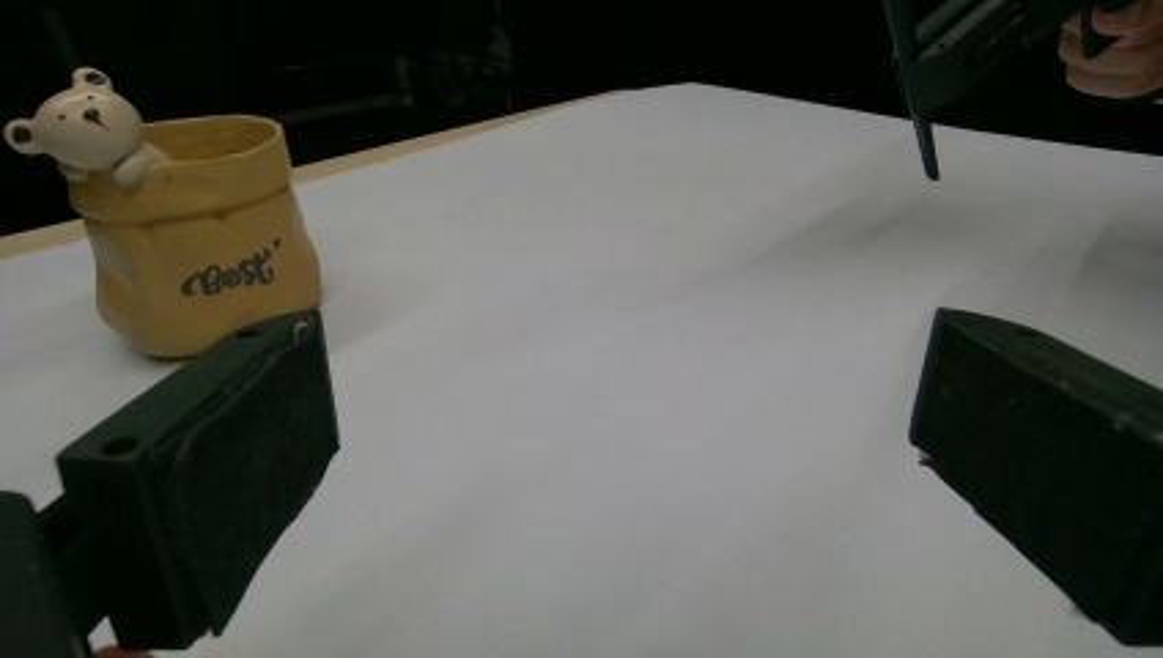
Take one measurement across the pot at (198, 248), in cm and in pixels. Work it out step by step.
True size ~ 7.8 cm
Edges: (91, 244), (284, 141)
Size in the image = sqrt((284 - 91)**2 + (244 - 141)**2) = 219 px
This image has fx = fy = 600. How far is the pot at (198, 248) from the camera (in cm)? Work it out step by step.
Distance from the camera = focal length * true size / size in the image = 600 * 7.8 / 219 = 21.4 cm
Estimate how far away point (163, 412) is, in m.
0.064
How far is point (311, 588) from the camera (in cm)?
15.5
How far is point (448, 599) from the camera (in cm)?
15.3
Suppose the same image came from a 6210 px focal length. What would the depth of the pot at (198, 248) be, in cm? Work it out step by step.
Distance from the camera = focal length * true size / size in the image = 6210 * 7.8 / 219 = 221.2 cm
